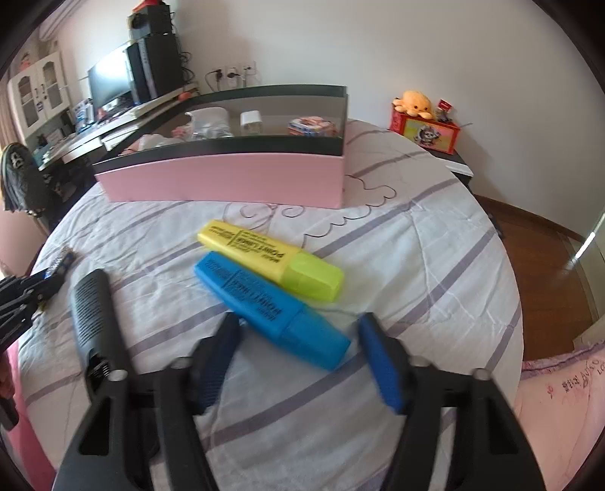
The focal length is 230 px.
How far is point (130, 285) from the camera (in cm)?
14.2
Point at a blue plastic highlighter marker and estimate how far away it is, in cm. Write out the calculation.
Position in the image: (272, 311)
Edges: (256, 329), (284, 291)
Apparent size = sqrt((284 - 256)^2 + (329 - 291)^2) = 47 px
Physical size ≈ 2.4 cm
Distance from the camera = focal length * physical size / apparent size = 230 * 2.4 / 47 = 11.7 cm
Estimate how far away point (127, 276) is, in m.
0.15
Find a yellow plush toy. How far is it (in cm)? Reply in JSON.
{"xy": [414, 103], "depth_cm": 78.8}
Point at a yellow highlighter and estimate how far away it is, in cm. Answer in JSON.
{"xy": [299, 271], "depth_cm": 12.5}
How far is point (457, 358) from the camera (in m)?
0.10
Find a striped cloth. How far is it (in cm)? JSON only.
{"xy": [423, 260], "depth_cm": 14.1}
